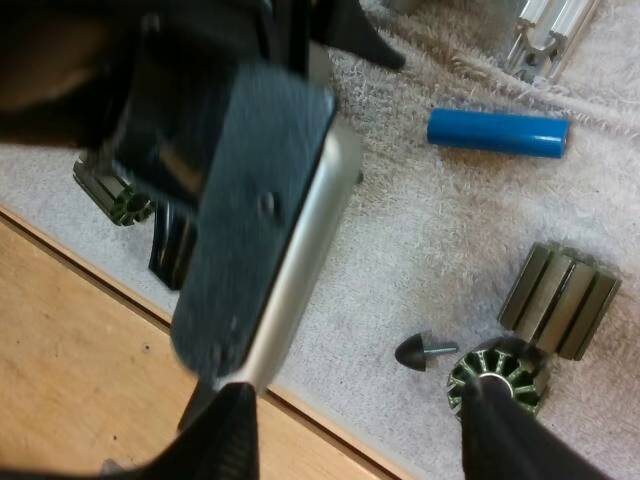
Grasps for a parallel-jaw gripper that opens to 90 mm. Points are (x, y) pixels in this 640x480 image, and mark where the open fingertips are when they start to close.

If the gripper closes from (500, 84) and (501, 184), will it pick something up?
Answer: Yes

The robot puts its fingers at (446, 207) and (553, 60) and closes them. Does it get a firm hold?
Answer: No

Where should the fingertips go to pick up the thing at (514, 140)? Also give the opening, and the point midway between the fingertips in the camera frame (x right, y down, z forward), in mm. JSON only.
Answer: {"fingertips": [[489, 176], [506, 92]], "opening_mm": 41, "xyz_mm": [84, -57, 302]}

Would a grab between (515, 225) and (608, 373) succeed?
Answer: Yes

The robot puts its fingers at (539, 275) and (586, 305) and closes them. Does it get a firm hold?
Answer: No

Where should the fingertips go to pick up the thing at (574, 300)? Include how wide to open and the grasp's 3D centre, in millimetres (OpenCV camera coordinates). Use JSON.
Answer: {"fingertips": [[497, 269], [628, 329]], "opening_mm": 62, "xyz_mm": [108, 22, 285]}

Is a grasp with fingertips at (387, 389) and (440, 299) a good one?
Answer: Yes

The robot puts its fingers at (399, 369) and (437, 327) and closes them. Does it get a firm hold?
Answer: Yes

